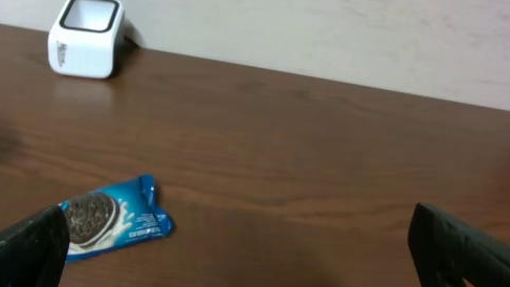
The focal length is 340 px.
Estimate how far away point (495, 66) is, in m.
0.59
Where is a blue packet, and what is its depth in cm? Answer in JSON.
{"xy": [116, 218], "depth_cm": 25.5}
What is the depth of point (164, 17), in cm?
58.1
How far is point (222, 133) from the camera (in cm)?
42.1
